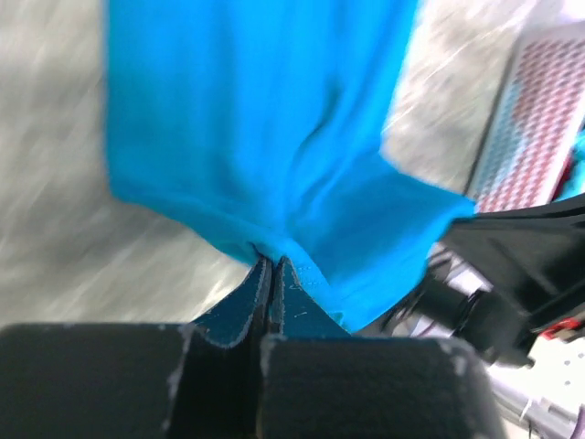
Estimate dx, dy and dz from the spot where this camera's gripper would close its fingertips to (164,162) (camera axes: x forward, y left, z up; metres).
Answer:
(0.027, 0.057, 0.047)

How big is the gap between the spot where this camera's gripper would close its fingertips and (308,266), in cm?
2.5

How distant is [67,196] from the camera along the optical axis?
0.15m

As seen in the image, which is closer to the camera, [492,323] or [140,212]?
[140,212]

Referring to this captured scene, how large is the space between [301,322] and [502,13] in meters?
0.48

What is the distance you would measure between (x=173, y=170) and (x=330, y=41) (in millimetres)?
136

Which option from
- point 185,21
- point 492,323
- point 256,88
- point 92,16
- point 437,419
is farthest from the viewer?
point 492,323

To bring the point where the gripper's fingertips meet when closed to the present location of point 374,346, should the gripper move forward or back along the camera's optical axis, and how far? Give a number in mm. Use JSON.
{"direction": "back", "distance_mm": 116}

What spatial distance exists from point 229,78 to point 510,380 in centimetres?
79.8

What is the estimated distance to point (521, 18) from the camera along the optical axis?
45.5cm

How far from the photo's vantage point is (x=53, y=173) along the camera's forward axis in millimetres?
146

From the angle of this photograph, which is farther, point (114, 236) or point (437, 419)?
point (114, 236)

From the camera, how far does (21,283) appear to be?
0.15 m

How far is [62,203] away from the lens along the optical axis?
15.2cm

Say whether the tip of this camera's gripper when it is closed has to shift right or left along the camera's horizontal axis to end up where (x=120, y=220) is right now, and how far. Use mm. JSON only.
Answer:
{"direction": "left", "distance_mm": 77}

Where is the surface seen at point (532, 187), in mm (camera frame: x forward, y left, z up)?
(454, -310, 45)

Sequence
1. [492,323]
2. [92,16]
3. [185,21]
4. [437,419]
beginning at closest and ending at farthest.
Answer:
1. [437,419]
2. [92,16]
3. [185,21]
4. [492,323]

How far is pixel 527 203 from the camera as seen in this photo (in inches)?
18.07

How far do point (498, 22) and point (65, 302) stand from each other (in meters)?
0.50

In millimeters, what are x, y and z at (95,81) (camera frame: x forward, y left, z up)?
(145, 80, 57)

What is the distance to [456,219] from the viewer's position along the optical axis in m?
0.23

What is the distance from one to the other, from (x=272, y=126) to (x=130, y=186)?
9.3 centimetres

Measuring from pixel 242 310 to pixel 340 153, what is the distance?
7.92 inches

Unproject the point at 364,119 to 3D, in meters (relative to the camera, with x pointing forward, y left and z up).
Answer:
(0.274, -0.056, 0.079)

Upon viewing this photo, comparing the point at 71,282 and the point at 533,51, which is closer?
the point at 71,282

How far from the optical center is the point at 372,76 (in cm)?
26.7

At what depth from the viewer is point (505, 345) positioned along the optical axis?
16.35 inches
